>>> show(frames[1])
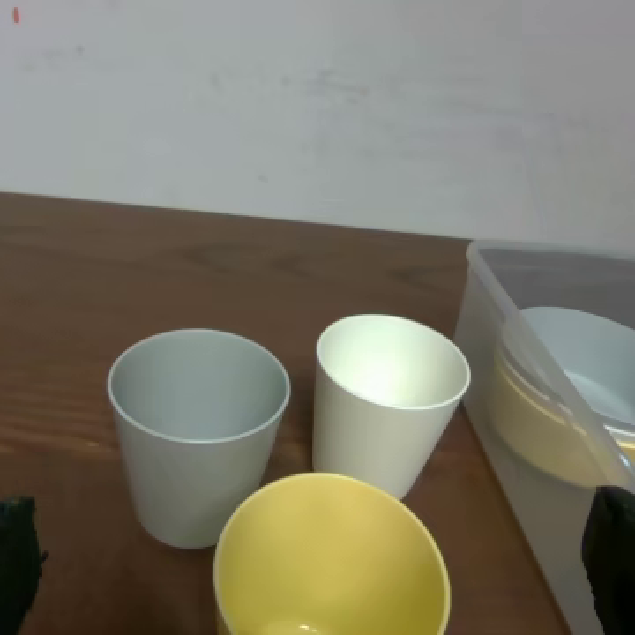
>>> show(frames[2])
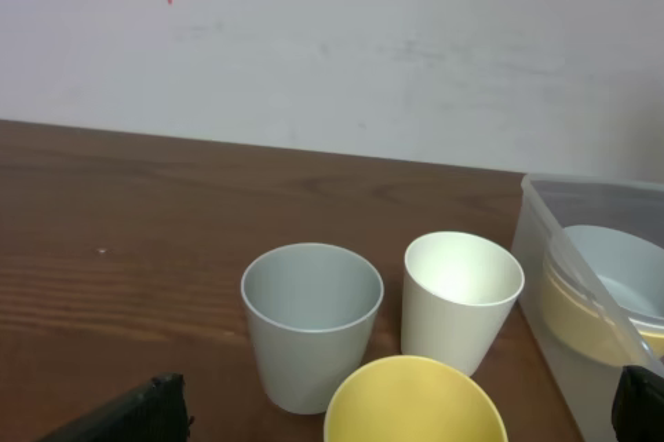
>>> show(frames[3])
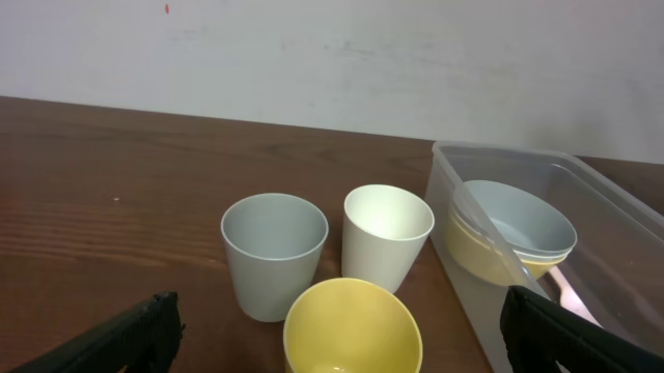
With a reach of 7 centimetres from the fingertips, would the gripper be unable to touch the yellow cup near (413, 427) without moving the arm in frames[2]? Yes.
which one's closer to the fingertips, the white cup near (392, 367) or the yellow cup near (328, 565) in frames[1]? The yellow cup.
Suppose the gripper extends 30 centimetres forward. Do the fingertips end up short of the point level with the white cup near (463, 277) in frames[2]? No.
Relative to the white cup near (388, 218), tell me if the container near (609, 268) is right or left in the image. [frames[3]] Right.
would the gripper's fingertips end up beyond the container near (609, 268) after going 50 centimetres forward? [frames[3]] Yes.
